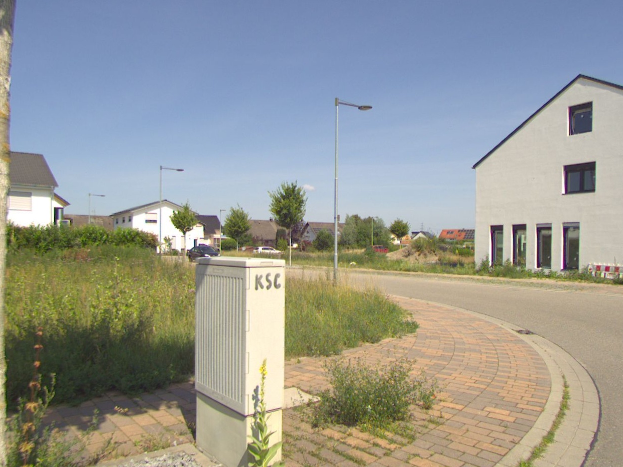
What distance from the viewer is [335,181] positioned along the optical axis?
55.5ft

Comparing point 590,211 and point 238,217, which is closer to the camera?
point 590,211

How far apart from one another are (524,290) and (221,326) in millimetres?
13106

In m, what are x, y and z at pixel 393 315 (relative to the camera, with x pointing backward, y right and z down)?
(-10.20, 1.67, 1.63)

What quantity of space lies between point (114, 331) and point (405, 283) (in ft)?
52.5

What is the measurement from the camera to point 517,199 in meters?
27.5

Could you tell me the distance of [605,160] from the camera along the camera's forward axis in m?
23.9

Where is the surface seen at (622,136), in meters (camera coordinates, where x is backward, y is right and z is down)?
(-23.27, 14.10, -4.21)

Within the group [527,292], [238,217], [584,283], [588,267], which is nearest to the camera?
[527,292]

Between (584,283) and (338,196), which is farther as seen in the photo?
(584,283)

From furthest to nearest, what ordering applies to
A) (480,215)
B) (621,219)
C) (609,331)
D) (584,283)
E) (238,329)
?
(480,215) → (621,219) → (584,283) → (609,331) → (238,329)

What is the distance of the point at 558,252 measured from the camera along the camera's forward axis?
25530 millimetres

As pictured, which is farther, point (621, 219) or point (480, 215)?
point (480, 215)

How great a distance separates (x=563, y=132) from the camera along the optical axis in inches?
1005

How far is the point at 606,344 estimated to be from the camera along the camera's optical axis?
8.51 meters

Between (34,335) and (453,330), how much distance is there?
7.08 meters

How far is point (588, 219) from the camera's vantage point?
80.0 feet

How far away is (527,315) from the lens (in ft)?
39.2

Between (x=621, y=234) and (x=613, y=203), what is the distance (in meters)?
1.42

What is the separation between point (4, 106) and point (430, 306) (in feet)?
40.8

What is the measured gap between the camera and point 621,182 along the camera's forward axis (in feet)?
76.1

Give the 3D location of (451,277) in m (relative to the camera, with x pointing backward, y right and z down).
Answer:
(-22.81, 6.36, 1.92)

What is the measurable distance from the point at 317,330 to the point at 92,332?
322 centimetres
